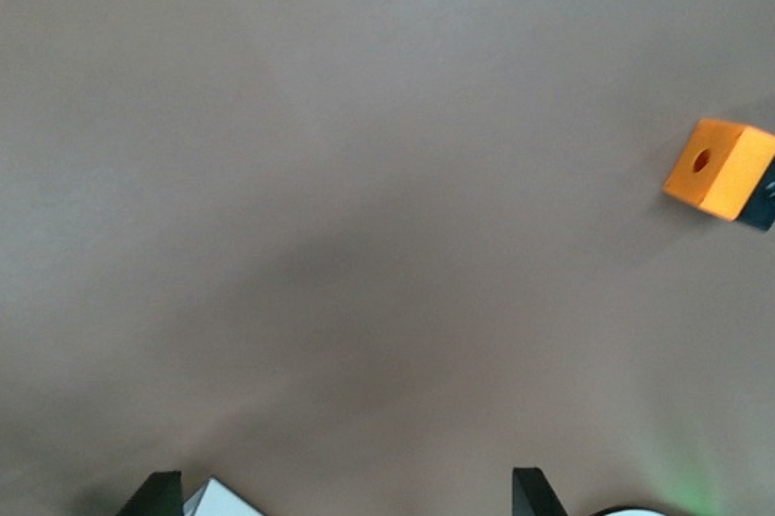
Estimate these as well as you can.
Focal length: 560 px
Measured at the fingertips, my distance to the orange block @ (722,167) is 43.3 cm.
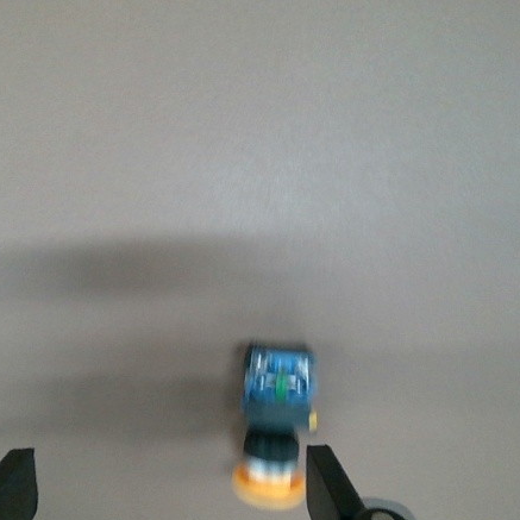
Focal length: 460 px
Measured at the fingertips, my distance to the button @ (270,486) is 9.0 cm.
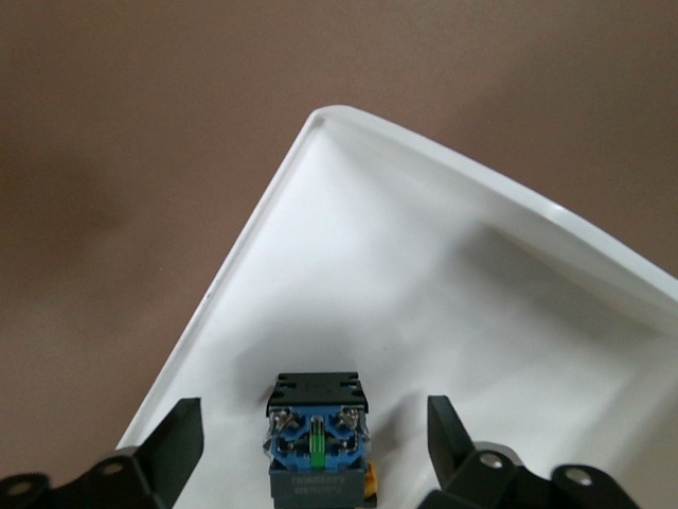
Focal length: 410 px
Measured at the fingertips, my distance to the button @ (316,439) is 2.4 cm.
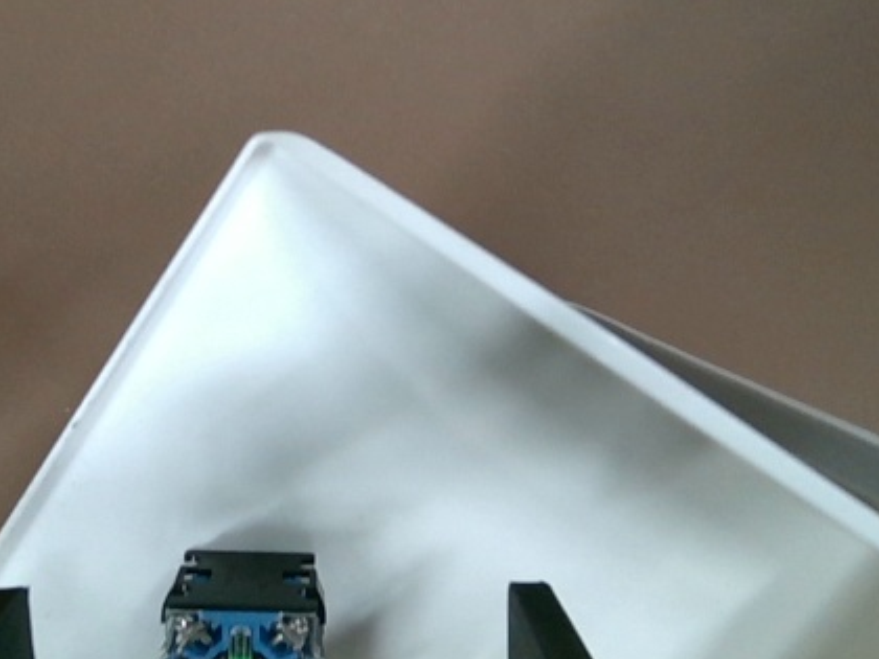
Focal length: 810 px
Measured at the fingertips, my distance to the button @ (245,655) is 2.0 cm.
